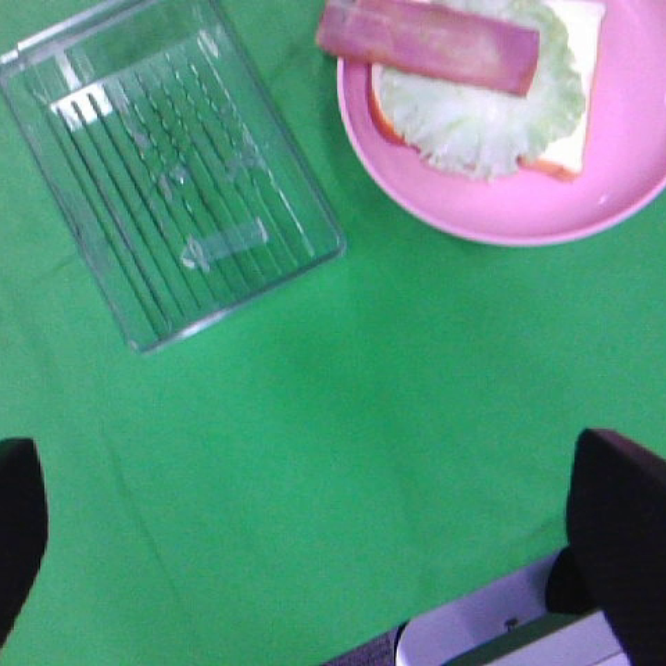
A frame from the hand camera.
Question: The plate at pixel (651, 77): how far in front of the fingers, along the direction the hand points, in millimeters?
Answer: 333 millimeters

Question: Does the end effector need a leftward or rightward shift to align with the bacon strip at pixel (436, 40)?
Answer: right

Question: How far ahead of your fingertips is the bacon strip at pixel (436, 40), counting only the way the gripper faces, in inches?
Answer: 12.8 inches

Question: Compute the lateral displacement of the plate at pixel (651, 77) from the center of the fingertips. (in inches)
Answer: 8.4 inches to the right

